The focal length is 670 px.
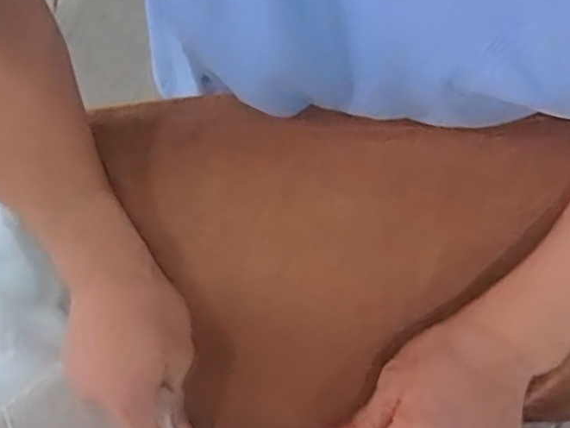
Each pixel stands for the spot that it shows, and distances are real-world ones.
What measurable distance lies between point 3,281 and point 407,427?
86.2 centimetres

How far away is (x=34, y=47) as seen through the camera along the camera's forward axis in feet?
1.12

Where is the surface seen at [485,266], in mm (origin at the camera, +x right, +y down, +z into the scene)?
(131, 34, 452)

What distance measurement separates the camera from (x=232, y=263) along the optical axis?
440mm

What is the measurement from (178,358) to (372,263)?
0.15 metres

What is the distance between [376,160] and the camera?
15.52 inches

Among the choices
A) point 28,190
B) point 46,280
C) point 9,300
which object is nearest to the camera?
point 28,190

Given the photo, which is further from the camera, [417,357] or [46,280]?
[46,280]

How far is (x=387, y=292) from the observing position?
454mm

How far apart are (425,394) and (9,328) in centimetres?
70.2

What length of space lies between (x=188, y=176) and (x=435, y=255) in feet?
0.55

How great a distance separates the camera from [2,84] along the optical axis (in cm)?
32.5

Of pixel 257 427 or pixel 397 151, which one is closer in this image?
pixel 397 151

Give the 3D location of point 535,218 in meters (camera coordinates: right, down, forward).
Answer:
(0.157, 0.003, 0.431)

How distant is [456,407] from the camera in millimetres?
427

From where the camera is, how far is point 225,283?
0.45 meters

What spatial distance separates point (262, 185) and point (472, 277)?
15.7 cm

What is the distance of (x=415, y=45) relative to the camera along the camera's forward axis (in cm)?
26.9

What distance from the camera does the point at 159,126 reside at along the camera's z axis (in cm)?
40.3

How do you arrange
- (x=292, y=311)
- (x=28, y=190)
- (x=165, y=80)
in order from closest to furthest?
(x=28, y=190), (x=292, y=311), (x=165, y=80)

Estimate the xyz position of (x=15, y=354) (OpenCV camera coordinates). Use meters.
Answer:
(-0.356, 0.185, 0.871)

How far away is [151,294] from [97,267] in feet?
0.14

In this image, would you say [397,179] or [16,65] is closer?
[16,65]
